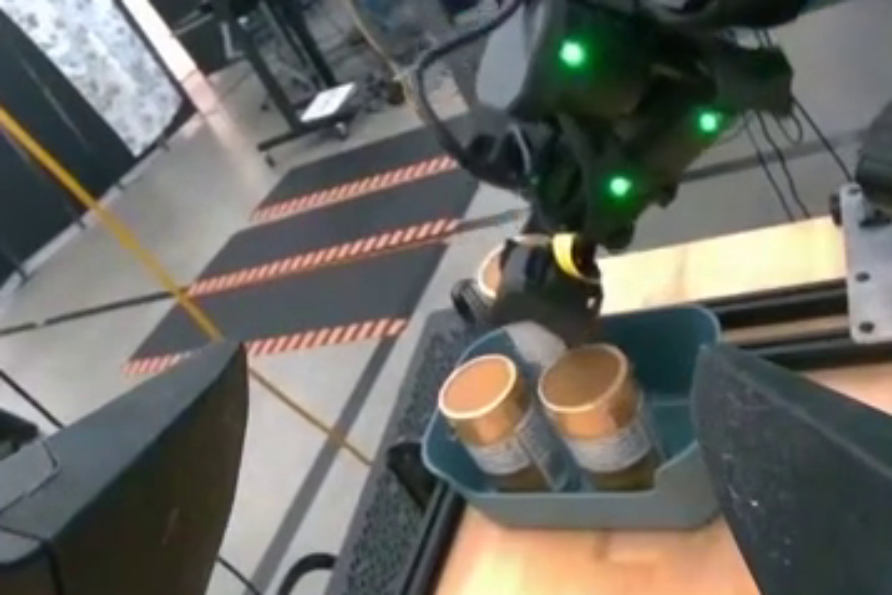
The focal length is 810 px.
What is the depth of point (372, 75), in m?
4.323
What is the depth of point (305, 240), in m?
3.372
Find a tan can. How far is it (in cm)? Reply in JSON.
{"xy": [589, 392], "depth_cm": 49.1}
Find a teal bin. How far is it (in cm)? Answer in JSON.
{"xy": [661, 334], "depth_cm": 56.9}
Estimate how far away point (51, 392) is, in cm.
341.4
